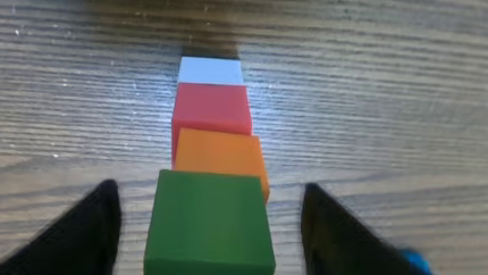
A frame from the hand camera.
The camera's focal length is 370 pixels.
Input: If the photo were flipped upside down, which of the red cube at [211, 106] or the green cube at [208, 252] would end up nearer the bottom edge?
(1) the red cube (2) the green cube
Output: 1
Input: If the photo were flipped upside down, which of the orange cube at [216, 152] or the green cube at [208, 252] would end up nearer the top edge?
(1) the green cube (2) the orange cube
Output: 1
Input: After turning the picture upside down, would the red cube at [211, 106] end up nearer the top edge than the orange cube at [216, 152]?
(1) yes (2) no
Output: 2
